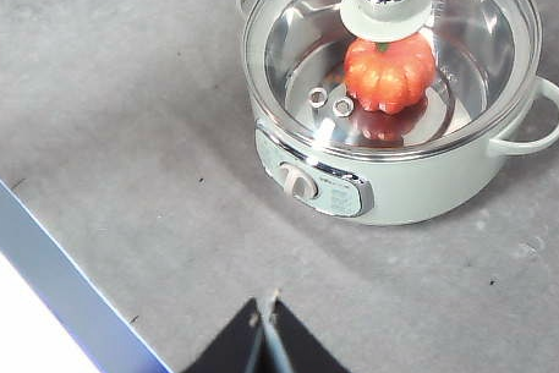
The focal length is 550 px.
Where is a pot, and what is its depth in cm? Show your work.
Position in the image: (401, 179)
Opposite edges: (255, 122), (542, 25)
Size in the image = sqrt((542 - 255)^2 + (122 - 25)^2) = 303 px
Physical size ≈ 23.6 cm
Depth = focal length * physical size / size in the image = 550 * 23.6 / 303 = 42.8 cm
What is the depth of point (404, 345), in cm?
47.7
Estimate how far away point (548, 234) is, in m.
0.50
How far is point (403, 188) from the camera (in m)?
0.44
